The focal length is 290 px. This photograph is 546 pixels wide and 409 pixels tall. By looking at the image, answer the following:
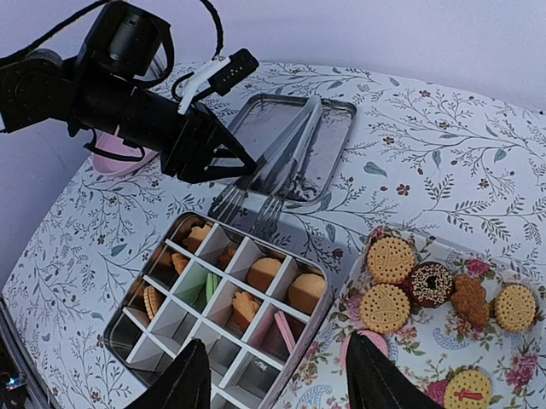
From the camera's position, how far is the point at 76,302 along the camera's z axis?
348 mm

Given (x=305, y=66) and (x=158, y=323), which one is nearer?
(x=158, y=323)

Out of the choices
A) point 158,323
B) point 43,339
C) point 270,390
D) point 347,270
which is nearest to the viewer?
point 270,390

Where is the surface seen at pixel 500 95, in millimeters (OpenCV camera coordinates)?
(373, -178, 356)

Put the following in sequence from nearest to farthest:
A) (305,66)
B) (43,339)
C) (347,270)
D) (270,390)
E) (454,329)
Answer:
1. (270,390)
2. (454,329)
3. (347,270)
4. (43,339)
5. (305,66)

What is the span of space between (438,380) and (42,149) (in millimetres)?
781

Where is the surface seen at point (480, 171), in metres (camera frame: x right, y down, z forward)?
(0.257, -0.039, 0.298)

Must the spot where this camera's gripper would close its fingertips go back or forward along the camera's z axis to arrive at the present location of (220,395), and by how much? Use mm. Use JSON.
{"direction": "forward", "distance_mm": 113}

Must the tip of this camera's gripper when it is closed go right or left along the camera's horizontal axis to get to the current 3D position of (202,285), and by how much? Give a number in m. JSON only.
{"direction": "left", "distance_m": 0.075}

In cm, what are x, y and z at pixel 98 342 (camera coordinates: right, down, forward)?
(-23.2, 18.4, 30.5)

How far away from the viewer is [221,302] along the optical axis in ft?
0.85

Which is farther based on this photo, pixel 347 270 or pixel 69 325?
pixel 69 325

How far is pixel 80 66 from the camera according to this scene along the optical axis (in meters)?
0.19

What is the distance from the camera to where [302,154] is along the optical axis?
38.1cm

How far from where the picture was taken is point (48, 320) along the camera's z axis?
342mm

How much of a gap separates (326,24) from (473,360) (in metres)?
0.52

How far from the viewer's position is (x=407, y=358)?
218 millimetres

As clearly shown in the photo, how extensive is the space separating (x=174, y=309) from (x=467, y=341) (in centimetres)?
28.5

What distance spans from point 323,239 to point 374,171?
0.11m

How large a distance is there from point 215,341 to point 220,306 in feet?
0.14

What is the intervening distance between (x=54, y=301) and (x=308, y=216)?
0.42m

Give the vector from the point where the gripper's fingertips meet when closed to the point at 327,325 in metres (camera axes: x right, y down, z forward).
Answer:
(0.048, 0.061, 0.158)

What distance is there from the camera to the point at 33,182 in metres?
0.50

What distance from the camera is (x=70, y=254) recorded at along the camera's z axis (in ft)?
1.33

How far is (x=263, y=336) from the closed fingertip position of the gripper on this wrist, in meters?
0.17

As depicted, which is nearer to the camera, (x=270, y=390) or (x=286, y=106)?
(x=270, y=390)

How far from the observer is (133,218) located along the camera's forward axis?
406 mm
